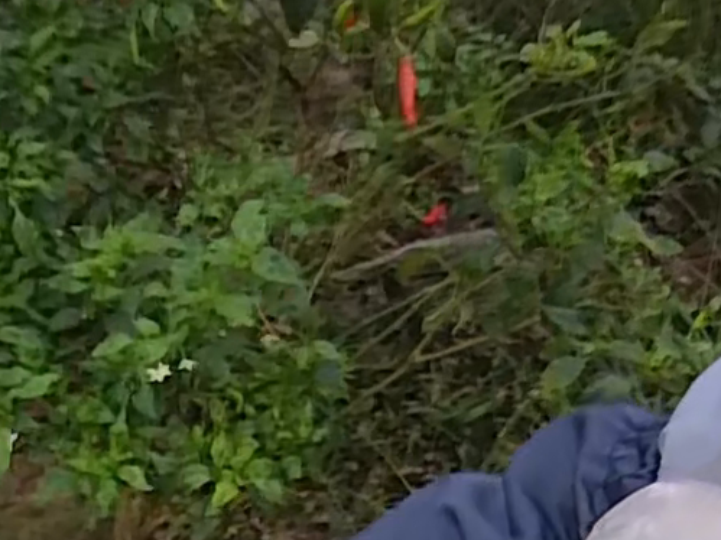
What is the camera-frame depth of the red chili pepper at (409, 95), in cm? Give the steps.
Edges: (407, 55), (408, 126)
Physical size across the line of sight: about 4.6 cm
Apparent size = sqrt((408 - 407)^2 + (126 - 55)^2) = 71 px
Focal length: about 950 px
Distance = focal length * physical size / apparent size = 950 * 4.6 / 71 = 61.5 cm
